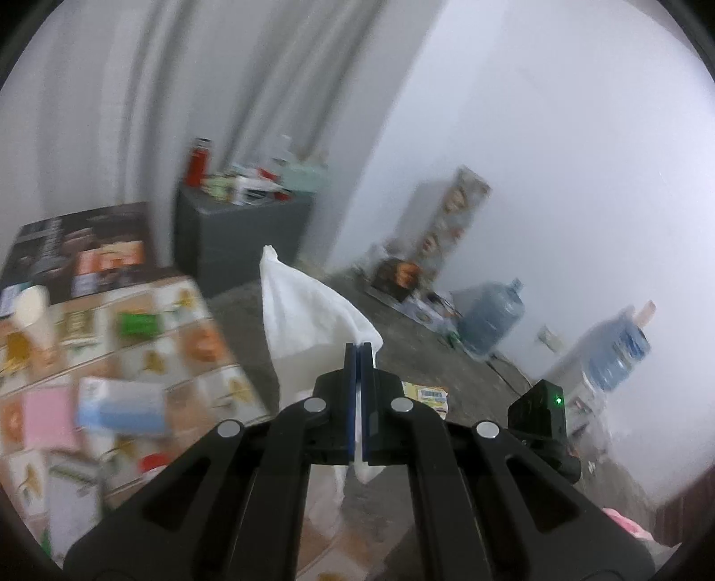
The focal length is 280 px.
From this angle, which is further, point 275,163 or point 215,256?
point 275,163

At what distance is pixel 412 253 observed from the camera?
1.578 meters

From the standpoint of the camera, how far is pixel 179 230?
933mm

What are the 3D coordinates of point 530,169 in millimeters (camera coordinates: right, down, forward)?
(917, -620, 1172)

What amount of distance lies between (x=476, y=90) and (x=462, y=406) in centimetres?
169.1

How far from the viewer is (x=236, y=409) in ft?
1.057

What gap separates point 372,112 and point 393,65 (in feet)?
0.842

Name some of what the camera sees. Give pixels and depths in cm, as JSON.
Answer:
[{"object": "grey floor", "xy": [446, 357], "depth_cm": 133.7}, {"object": "crumpled white tissue", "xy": [308, 308], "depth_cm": 14.3}, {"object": "patterned table", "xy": [147, 339], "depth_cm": 32.8}]

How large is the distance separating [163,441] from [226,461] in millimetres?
319

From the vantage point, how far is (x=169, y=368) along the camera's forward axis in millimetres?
315

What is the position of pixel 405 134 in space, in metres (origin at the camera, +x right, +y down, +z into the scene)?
(0.216, -0.721, 1.166)

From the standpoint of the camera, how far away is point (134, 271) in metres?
0.460

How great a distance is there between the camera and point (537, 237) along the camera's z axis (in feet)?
4.113

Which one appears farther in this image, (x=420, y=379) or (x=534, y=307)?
(x=534, y=307)

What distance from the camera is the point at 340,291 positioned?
1.432 m

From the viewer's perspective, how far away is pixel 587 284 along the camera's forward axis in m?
1.135

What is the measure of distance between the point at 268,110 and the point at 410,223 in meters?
1.089

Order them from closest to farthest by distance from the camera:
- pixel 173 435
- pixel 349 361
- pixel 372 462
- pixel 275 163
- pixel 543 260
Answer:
pixel 372 462 → pixel 349 361 → pixel 173 435 → pixel 275 163 → pixel 543 260
